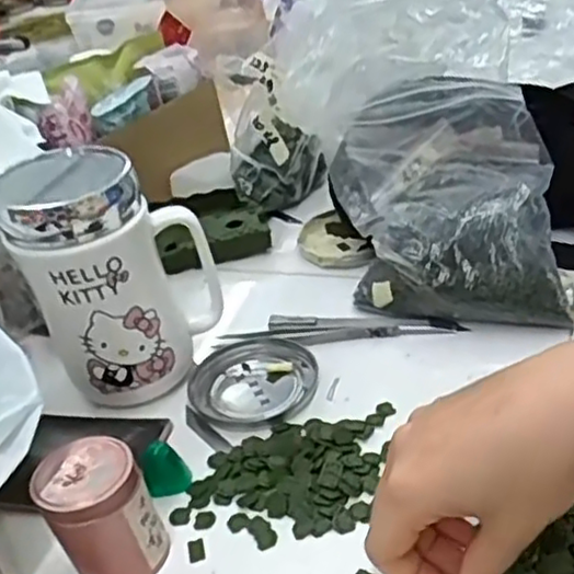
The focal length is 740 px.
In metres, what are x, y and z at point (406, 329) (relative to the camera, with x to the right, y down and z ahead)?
(0.082, 0.029, 0.494)

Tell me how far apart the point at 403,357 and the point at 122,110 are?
1.040ft

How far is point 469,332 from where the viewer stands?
1.592 feet

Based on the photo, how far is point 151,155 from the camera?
0.682m

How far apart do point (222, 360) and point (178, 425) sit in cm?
6.1

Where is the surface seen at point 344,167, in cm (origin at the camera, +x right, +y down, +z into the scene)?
(4.5, -8.6, 56.2)

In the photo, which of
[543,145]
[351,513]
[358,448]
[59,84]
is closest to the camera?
[351,513]

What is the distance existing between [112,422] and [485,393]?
253mm

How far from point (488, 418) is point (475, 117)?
0.949ft

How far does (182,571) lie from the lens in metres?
0.367

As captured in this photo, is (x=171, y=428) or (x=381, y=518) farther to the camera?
(x=171, y=428)

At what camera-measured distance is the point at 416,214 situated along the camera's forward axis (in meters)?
0.503

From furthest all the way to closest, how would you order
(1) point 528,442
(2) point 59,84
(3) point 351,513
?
1. (2) point 59,84
2. (3) point 351,513
3. (1) point 528,442

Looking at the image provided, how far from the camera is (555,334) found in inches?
18.59

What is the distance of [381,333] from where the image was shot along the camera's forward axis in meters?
0.495

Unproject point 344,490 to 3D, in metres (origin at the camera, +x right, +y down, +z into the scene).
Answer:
(0.031, 0.109, 0.385)

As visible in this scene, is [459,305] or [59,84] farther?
[59,84]

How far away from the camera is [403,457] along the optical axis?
294 mm

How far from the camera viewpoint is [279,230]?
651mm

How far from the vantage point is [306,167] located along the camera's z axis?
66.0 centimetres

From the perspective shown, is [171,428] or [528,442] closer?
[528,442]

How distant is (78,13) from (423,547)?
0.842 meters

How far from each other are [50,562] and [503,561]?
8.94 inches
